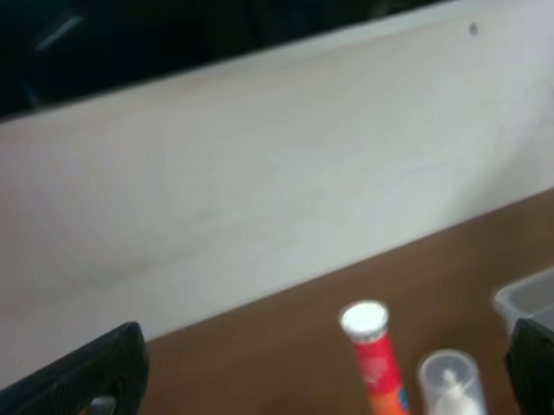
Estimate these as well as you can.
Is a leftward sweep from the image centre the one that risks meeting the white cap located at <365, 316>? No.
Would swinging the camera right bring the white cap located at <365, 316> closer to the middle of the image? Yes.
